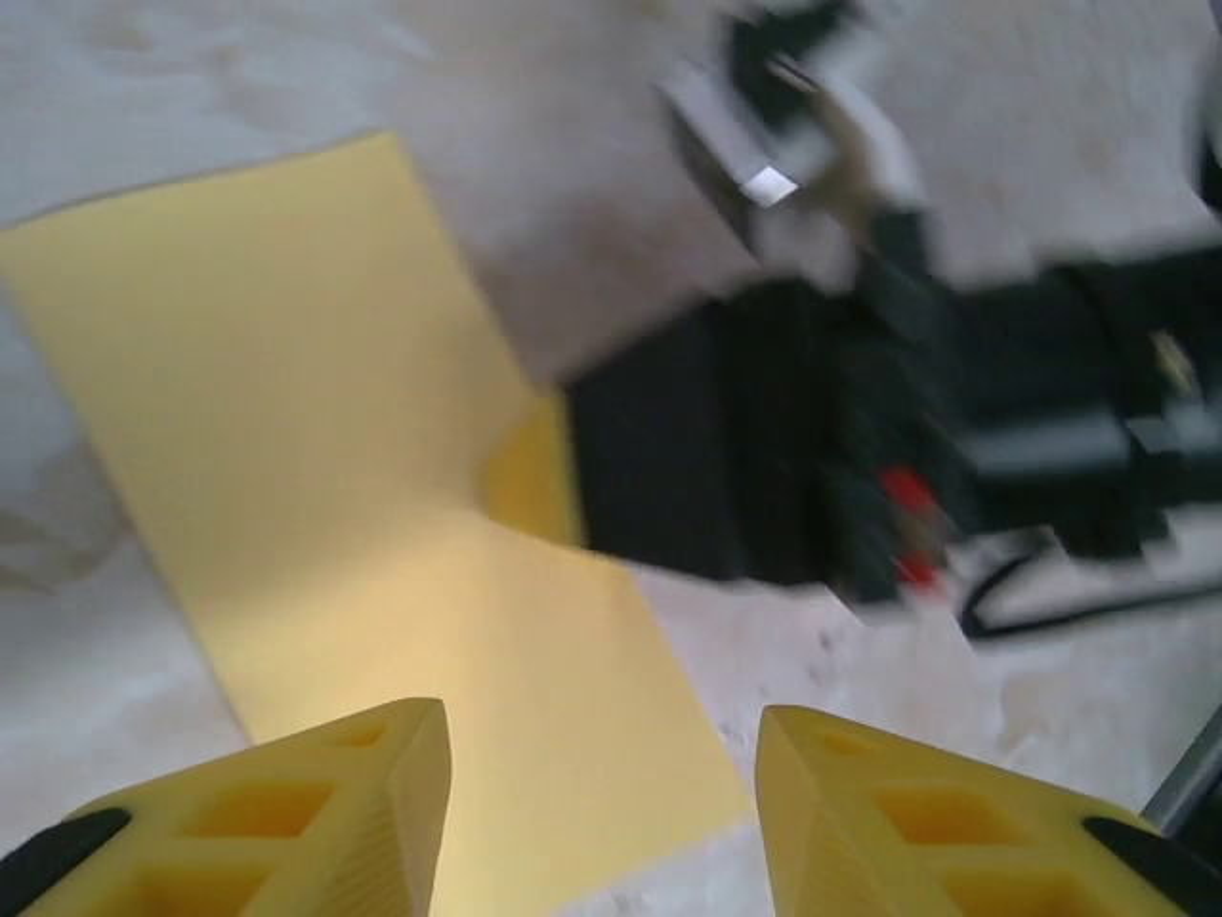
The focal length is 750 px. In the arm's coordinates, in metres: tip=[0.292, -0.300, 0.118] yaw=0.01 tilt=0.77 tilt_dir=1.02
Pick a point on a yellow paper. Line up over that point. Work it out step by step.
Yellow paper: pixel (273, 344)
Where the gripper would land: (408, 667)
Offset right in the image ≈ -0.037 m
Offset up in the image ≈ 0.077 m
Image right, in the arm's axes = (cos(yaw), sin(yaw)) = (cos(0.01), sin(0.01)) = (1.000, 0.010)
Image up, in the arm's axes = (-sin(yaw), cos(yaw)) = (-0.010, 1.000)
Move = offset right × image right + offset up × image up = -0.037 × (1.000, 0.010) + 0.077 × (-0.010, 1.000) = (-0.038, 0.077) m
Goal = tip + move = (0.292, -0.300) + (-0.038, 0.077) = (0.254, -0.223) m
Distance to move = √((-0.038)² + 0.077²) = 0.086 m
Lined up before moving (within 0.02 m)? 0.086 ≥ 0.02, so no
